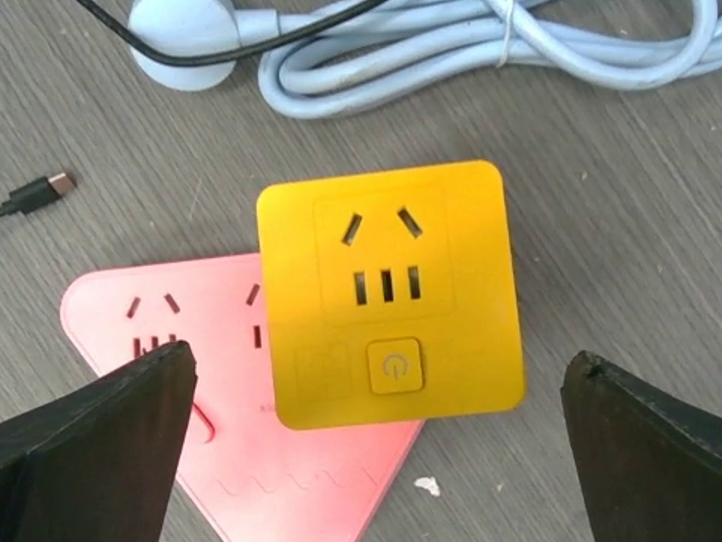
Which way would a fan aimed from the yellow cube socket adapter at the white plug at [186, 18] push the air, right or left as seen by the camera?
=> left
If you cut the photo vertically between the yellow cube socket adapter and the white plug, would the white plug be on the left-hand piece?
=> yes
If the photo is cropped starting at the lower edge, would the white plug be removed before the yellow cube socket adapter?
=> no
